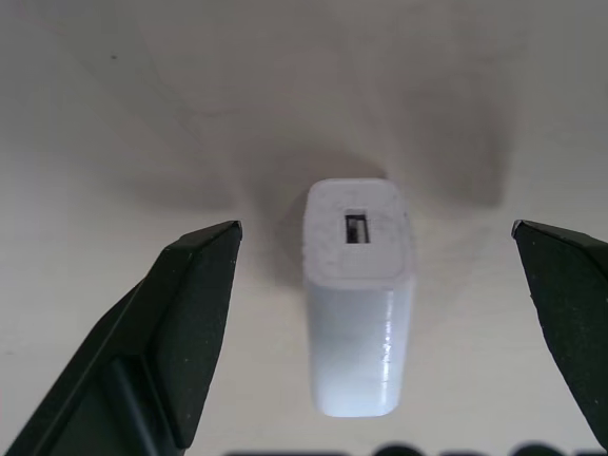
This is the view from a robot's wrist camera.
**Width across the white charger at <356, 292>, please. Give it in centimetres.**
2.2 centimetres

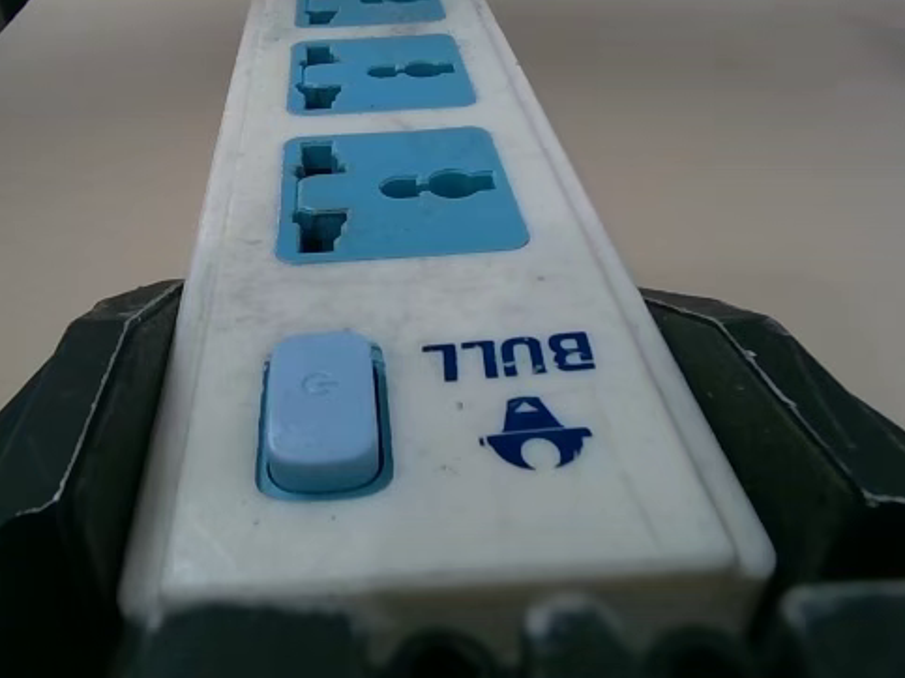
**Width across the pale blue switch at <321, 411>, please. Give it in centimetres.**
1.1 centimetres

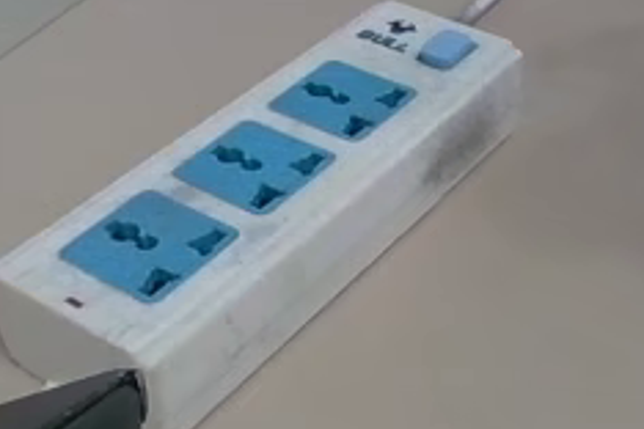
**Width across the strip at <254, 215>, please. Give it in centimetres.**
6.2 centimetres

